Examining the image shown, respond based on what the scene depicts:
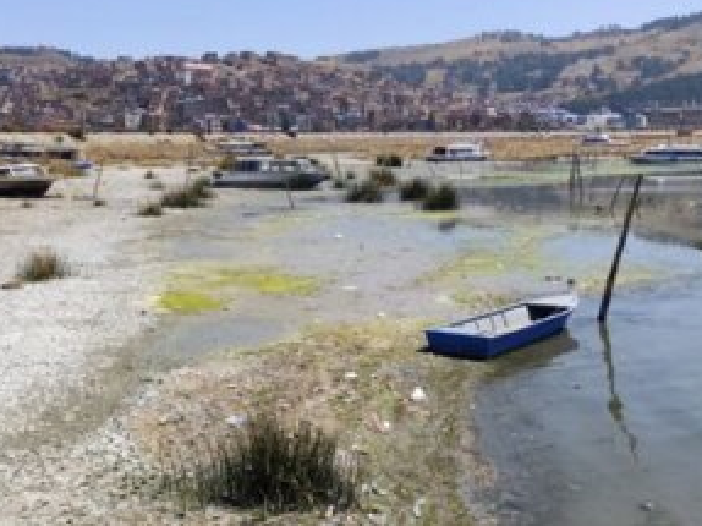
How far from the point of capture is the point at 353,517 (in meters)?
10.5

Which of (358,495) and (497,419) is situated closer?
(358,495)

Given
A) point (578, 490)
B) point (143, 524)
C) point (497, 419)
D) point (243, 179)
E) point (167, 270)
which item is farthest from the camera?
point (243, 179)

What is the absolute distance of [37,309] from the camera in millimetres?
21565

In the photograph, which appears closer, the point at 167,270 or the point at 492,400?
the point at 492,400

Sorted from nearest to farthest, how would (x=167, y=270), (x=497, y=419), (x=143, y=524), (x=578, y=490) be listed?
(x=143, y=524)
(x=578, y=490)
(x=497, y=419)
(x=167, y=270)

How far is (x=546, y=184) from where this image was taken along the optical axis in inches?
2934

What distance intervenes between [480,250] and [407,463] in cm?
2257

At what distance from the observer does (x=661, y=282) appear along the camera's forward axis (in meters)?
29.0

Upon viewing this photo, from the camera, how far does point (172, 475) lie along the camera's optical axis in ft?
37.0

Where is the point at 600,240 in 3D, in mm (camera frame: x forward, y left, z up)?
(39479, -9341, 828)

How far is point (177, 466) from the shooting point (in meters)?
11.7

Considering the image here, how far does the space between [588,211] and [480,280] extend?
26581 mm

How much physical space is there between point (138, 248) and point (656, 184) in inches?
2056

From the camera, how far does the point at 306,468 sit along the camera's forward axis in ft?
35.3

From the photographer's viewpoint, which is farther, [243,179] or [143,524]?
[243,179]

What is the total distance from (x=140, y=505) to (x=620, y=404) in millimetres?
8668

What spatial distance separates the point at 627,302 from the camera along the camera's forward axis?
25.5 m

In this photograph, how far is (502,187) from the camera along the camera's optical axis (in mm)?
72184

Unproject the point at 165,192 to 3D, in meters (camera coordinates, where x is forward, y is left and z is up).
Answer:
(58.47, 10.45, 3.98)

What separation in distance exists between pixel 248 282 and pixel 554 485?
15196 mm

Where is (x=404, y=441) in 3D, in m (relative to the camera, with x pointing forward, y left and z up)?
(13.90, -0.71, -2.36)

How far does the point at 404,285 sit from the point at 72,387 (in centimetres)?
1294
